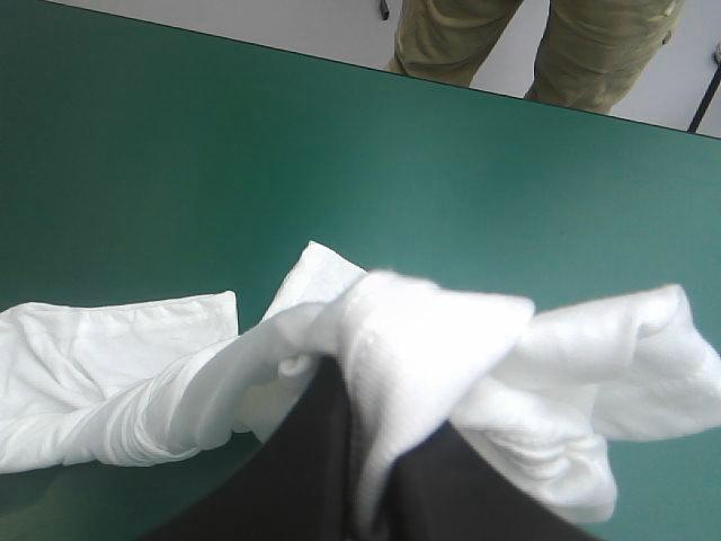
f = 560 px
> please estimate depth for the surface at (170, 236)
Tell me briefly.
Its depth is about 47.6cm.
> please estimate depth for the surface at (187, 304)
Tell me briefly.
Its depth is about 42.6cm.
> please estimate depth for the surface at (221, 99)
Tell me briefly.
Its depth is about 53.3cm.
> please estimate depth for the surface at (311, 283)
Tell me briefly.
Its depth is about 42.7cm.
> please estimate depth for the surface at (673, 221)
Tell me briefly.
Its depth is about 46.1cm.
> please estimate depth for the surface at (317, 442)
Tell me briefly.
Its depth is about 8.2cm.
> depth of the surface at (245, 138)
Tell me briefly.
51.4cm from the camera.
